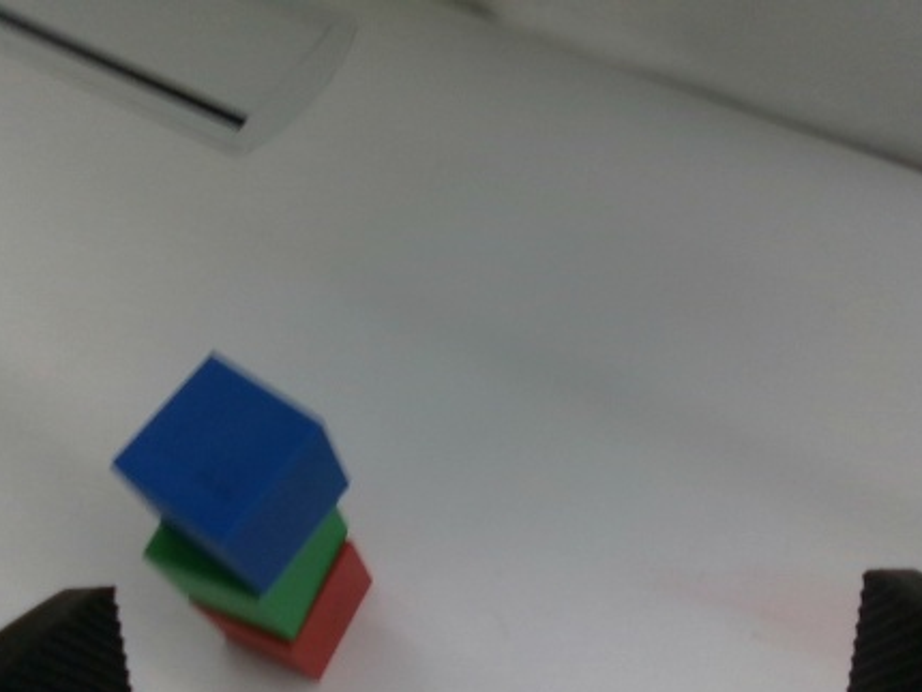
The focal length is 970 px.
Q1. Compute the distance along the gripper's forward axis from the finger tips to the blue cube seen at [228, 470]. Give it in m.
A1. roughly 0.18 m

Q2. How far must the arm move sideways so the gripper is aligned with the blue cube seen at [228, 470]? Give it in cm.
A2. left: 8 cm

